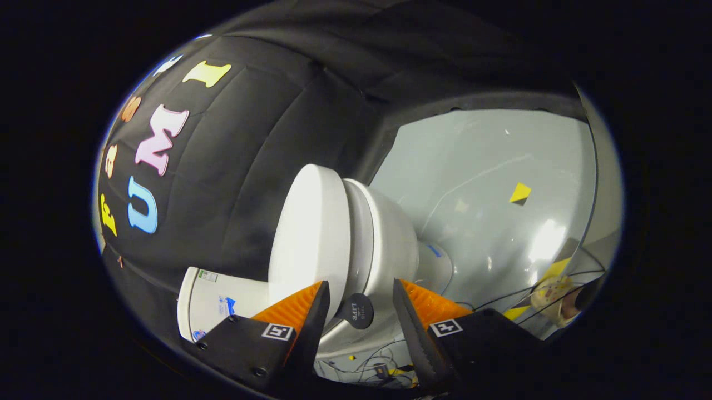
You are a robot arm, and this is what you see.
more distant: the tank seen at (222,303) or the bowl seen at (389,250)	The tank
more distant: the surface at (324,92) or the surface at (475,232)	The surface at (324,92)
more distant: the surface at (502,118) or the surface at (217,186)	The surface at (217,186)
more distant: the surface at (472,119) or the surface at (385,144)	The surface at (385,144)
